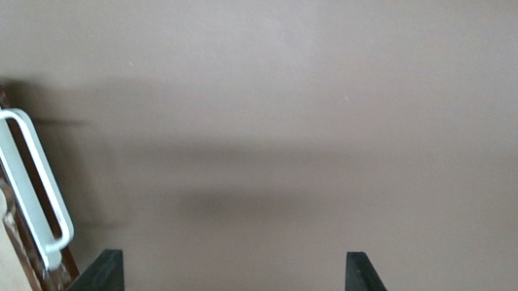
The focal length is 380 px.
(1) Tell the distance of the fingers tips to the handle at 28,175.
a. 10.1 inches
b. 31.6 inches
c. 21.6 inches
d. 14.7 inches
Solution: d. 14.7 inches
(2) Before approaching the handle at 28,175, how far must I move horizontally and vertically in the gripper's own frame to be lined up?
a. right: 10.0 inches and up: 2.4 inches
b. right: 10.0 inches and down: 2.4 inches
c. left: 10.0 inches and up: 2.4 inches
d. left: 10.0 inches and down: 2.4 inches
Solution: d. left: 10.0 inches and down: 2.4 inches
